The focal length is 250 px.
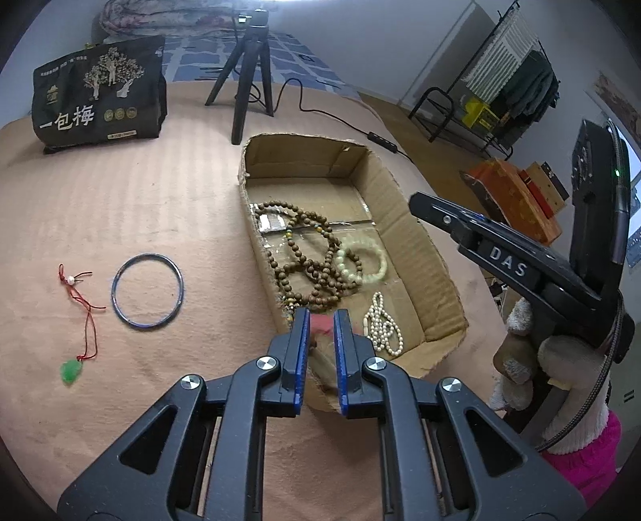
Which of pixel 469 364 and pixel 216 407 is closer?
pixel 216 407

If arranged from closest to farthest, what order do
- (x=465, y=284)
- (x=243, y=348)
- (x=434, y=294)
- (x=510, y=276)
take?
(x=510, y=276) < (x=243, y=348) < (x=434, y=294) < (x=465, y=284)

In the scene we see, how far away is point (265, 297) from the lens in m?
0.216

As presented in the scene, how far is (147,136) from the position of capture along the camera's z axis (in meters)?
0.252

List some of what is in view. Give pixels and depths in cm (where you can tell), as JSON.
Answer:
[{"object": "green pendant", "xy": [71, 370]}, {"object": "white pearl strand", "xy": [382, 320]}, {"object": "open cardboard box", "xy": [416, 256], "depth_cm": 26.4}, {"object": "brown bead necklace", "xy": [308, 256]}, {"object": "clothes rack", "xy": [500, 92], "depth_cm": 138.0}, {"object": "pale green bead bracelet", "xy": [362, 261]}]

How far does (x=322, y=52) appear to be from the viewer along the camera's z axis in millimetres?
1272

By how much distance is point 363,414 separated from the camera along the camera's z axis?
0.067 meters

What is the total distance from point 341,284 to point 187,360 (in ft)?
0.514

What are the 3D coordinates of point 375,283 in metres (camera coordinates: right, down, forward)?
(0.059, 0.034, 0.264)

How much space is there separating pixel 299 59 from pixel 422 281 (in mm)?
910

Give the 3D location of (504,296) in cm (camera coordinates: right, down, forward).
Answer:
(78.3, 18.8, 83.0)

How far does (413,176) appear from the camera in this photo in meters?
0.453

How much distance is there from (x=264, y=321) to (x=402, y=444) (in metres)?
0.174

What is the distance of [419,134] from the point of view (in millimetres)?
1594

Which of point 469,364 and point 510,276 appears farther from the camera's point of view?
point 469,364

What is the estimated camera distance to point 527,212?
1.096 m

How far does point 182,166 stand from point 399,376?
1.002 ft

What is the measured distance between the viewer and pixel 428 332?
250 millimetres
